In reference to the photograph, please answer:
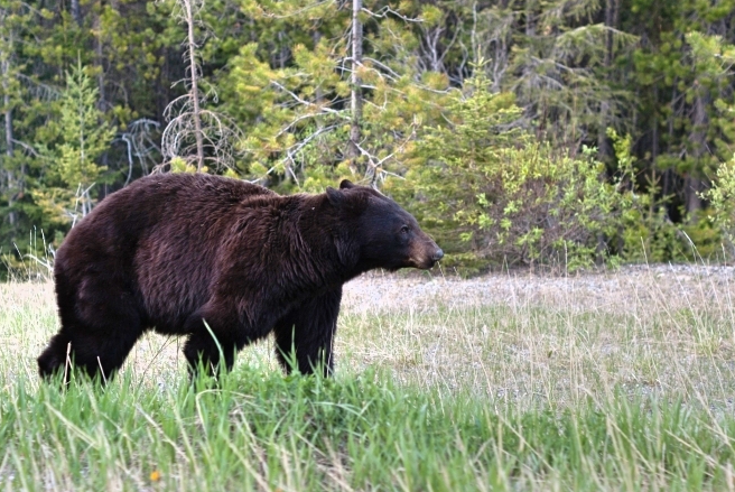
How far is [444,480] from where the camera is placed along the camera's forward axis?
3177 mm

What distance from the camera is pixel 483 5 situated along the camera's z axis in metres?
23.7

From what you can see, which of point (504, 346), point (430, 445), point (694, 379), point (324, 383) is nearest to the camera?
point (430, 445)

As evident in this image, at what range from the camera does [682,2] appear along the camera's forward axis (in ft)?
69.3

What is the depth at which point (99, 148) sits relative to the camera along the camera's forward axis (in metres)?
23.2

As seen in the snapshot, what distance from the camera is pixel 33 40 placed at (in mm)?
25635

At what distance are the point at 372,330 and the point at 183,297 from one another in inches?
129

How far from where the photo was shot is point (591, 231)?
15.6 m

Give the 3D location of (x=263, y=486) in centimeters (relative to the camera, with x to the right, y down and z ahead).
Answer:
(-36, 84, 318)

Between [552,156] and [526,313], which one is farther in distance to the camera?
[552,156]

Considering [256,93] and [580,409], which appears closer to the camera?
[580,409]

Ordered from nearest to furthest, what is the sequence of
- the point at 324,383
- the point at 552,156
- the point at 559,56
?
1. the point at 324,383
2. the point at 552,156
3. the point at 559,56

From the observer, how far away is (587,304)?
1051cm

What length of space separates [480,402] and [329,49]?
13162mm

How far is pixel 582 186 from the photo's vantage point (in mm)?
15438

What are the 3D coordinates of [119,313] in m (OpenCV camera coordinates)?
(-1.57, 0.42, 5.71)

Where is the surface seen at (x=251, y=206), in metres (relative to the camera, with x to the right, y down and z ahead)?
(-0.76, -0.26, 5.93)

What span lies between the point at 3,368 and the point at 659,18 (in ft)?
72.0

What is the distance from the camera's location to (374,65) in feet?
67.1

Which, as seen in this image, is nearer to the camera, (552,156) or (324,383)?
(324,383)

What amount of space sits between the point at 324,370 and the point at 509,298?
18.8 ft

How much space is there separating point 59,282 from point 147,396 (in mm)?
1689

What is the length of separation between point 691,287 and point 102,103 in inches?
740
